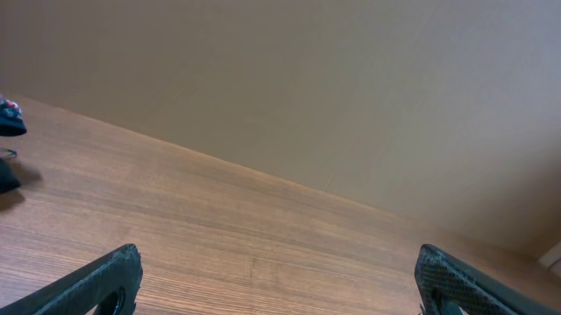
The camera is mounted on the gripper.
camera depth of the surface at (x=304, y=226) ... 52.4 centimeters
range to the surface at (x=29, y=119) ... 48.2 centimeters
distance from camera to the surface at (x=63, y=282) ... 6.7 centimeters
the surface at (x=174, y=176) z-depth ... 50.3 centimeters
